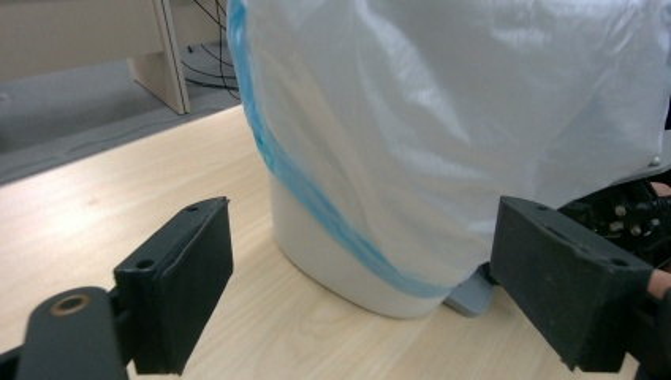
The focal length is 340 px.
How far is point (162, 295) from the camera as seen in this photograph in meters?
0.06

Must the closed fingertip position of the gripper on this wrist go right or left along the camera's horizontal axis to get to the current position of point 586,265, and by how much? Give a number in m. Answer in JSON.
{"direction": "right", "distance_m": 0.038}

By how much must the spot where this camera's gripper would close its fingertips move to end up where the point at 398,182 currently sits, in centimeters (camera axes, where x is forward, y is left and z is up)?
(7.0, -2.4, 1.1)

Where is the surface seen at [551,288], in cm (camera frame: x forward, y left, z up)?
(7.3, -4.6, -2.1)

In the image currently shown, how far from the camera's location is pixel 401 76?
0.527ft

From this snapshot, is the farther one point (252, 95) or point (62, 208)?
point (62, 208)

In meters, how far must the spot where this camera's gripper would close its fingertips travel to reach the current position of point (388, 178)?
0.07

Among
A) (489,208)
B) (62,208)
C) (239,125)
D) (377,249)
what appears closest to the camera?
(489,208)

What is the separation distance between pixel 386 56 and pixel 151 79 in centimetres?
192.1

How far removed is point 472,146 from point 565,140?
4.7cm

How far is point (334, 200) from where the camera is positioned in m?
0.23

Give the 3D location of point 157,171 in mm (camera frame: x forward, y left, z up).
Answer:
(396, 206, 21)

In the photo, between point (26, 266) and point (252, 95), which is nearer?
point (252, 95)

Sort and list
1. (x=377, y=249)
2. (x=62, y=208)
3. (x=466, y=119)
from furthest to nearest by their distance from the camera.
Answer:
(x=62, y=208) → (x=377, y=249) → (x=466, y=119)

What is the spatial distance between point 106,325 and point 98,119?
1928mm

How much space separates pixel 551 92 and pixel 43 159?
1.76 metres

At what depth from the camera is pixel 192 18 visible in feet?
5.02

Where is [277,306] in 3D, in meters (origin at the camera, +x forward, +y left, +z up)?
(0.288, 0.049, -0.097)

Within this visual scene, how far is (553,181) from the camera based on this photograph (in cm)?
18.4

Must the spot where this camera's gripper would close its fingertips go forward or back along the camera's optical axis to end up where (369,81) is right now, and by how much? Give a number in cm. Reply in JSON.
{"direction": "forward", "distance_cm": 5.1}

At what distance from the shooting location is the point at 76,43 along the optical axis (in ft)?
4.06

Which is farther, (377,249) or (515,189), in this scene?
(377,249)

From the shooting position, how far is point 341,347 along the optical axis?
0.27 meters

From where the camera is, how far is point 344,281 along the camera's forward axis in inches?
11.13

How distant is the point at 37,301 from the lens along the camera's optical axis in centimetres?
26.8

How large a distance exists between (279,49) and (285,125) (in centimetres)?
4.8

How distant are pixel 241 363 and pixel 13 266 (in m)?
0.21
